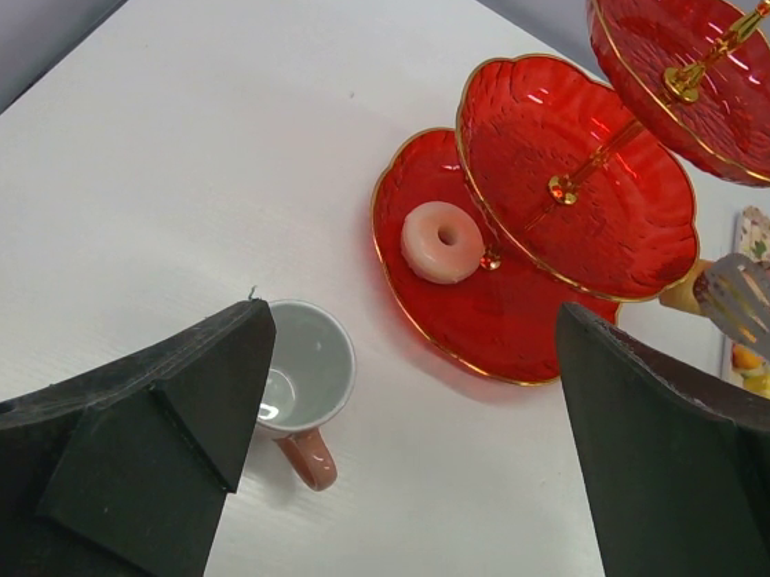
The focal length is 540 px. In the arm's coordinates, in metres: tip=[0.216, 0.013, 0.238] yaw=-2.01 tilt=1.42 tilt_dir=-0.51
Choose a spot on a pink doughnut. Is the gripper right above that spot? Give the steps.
Pink doughnut: at (441, 240)
Spot straight below the gripper: (290, 425)
Offset right in the image ≈ 0.109 m
Offset up in the image ≈ 0.164 m
Image right, in the arm's axes = (cos(yaw), sin(yaw)) = (cos(-2.01), sin(-2.01)) = (-0.425, -0.905)
Image up, in the arm's axes = (-sin(yaw), cos(yaw)) = (0.905, -0.425)
Move = offset right · image right + offset up · image up = 0.109 · (-0.425, -0.905) + 0.164 · (0.905, -0.425) = (0.102, -0.168) m
Goal = tip + move = (0.216, 0.013) + (0.102, -0.168) = (0.318, -0.155) m
Length of the move = √(0.102² + (-0.168)²) = 0.197 m
Lined up (within 0.02 m)? 0.197 ≥ 0.02, so no
